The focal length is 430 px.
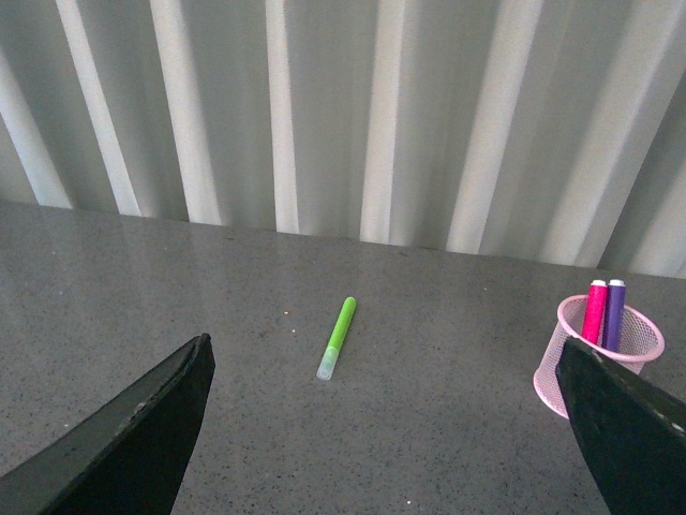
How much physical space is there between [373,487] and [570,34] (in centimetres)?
56.9

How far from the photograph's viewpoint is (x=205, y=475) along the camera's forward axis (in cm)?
35.5

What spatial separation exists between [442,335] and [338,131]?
13.34 inches

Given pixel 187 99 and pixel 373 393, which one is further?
pixel 187 99

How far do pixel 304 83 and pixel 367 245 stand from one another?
26.3 cm

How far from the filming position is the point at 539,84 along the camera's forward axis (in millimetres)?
551

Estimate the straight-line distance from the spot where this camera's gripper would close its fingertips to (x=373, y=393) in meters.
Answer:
0.355

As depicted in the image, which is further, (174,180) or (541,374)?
(174,180)

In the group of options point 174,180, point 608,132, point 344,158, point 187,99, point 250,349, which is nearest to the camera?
point 250,349

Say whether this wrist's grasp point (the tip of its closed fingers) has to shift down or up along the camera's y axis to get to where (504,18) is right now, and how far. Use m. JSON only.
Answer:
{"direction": "up", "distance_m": 0.317}

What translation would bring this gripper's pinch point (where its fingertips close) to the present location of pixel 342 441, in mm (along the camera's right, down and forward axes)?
(-9, 140, 286)

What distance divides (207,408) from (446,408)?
235 millimetres

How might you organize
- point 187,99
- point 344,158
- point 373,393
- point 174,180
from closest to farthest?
point 373,393, point 187,99, point 344,158, point 174,180

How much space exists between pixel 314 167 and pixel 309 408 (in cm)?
37.7

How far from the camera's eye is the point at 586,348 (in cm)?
9.3

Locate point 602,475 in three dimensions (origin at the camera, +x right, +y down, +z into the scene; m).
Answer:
(0.052, 0.042, 0.085)

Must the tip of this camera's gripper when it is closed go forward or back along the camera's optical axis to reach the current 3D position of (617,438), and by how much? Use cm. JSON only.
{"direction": "back", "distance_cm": 2.1}

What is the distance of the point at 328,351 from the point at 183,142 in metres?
0.405

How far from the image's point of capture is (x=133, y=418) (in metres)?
0.070

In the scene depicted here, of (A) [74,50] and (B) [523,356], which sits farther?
(A) [74,50]

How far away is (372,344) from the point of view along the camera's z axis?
0.499 m

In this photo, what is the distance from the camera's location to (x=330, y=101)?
61.9 centimetres

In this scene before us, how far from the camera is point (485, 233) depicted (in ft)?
2.217

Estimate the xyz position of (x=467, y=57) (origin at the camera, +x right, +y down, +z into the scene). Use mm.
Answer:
(166, -274, 564)

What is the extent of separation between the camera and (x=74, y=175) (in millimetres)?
749

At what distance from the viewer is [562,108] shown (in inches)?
23.23

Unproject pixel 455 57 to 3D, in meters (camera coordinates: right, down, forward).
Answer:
(0.149, -0.274, 0.565)
